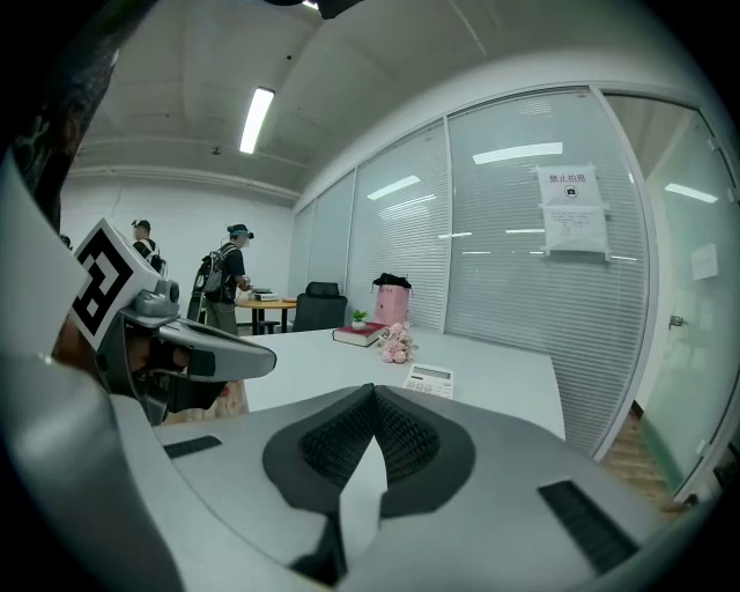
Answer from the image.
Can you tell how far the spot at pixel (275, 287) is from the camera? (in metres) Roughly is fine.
3.31 metres
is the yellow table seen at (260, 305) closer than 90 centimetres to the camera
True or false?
false
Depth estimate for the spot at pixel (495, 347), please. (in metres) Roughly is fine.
0.79 metres
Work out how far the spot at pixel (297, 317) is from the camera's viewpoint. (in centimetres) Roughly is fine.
167 centimetres
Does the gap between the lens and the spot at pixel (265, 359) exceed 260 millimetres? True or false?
false
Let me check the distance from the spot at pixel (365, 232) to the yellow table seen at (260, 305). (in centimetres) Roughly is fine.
131 centimetres
